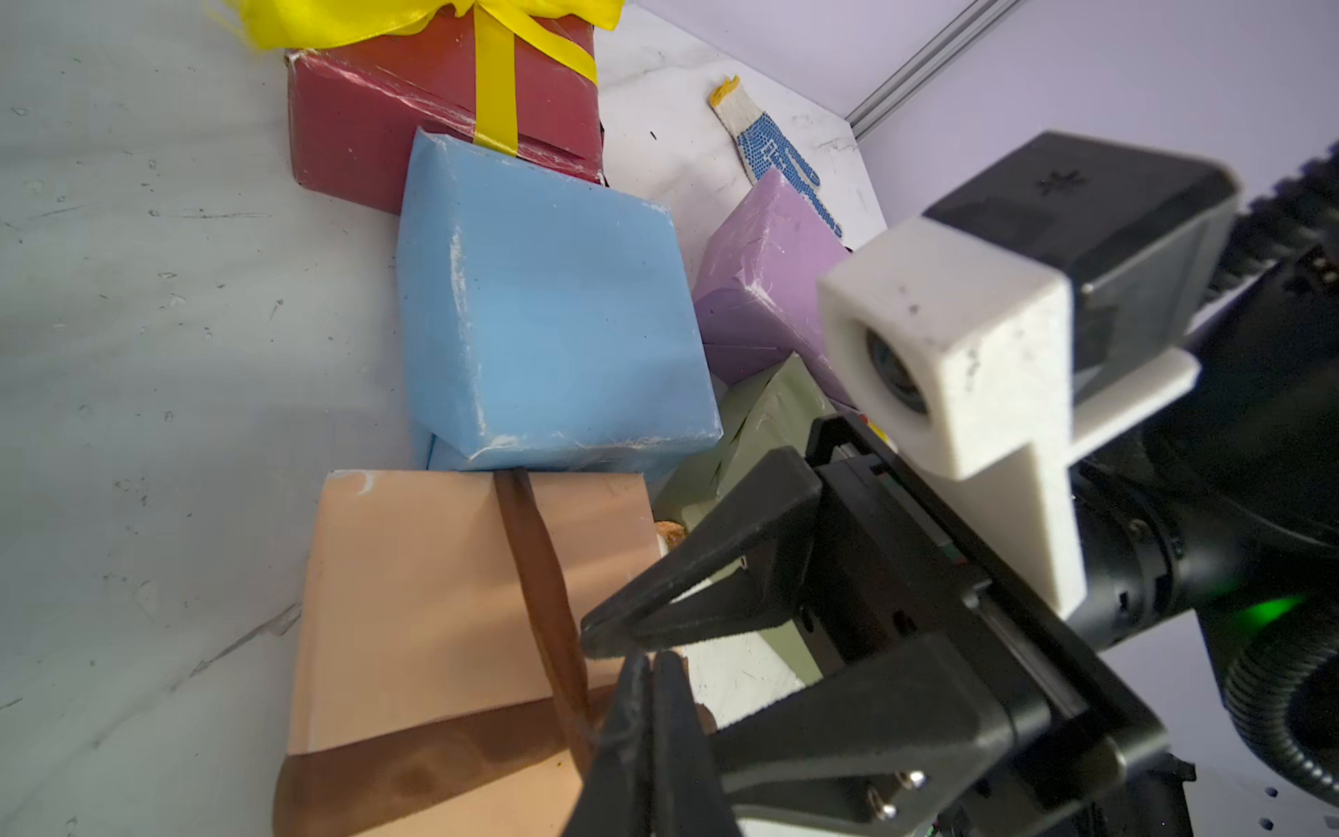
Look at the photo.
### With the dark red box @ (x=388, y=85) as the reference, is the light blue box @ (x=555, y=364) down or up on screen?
down

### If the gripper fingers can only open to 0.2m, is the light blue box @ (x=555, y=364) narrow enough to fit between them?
yes

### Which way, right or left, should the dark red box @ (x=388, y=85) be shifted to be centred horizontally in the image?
right

